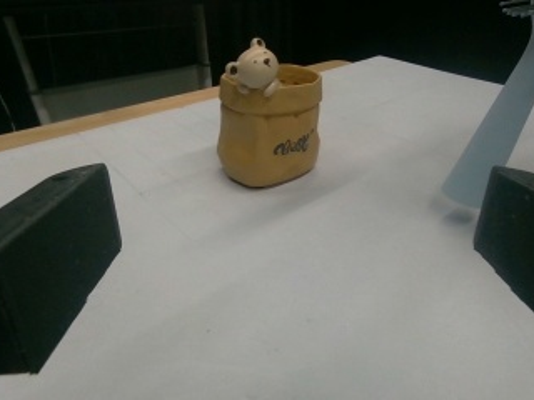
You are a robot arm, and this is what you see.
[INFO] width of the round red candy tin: not in frame
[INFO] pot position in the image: (x=271, y=137)
